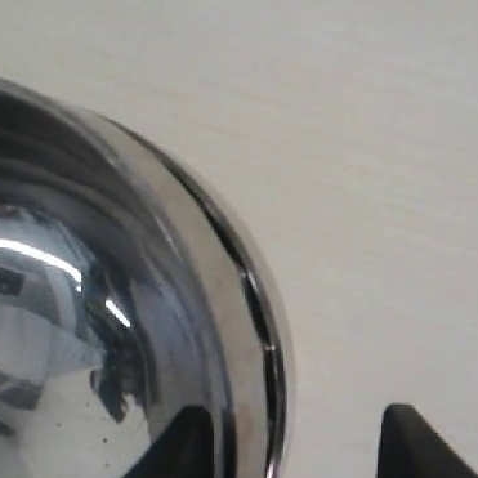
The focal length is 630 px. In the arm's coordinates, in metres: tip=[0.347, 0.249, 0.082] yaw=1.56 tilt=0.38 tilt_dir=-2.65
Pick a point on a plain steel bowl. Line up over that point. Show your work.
Plain steel bowl: pixel (13, 380)
Spot straight below the gripper: (339, 383)
Gap right in the picture ≈ -0.076 m
Gap up in the picture ≈ 0.005 m
Picture right, in the arm's axes = (cos(yaw), sin(yaw)) = (cos(1.56), sin(1.56)) = (0.011, 1.000)
Picture up, in the arm's axes = (-sin(yaw), cos(yaw)) = (-1.000, 0.011)
Move = gap right · picture right + gap up · picture up = -0.076 · (0.011, 1.000) + 0.005 · (-1.000, 0.011) = (-0.006, -0.076) m
New position = tip + move = (0.347, 0.249) + (-0.006, -0.076) = (0.341, 0.173) m
Length of the move = √((-0.006)² + (-0.076)²) = 0.076 m
Lined up already (within 0.02 m)? 0.076 ≥ 0.02, so no
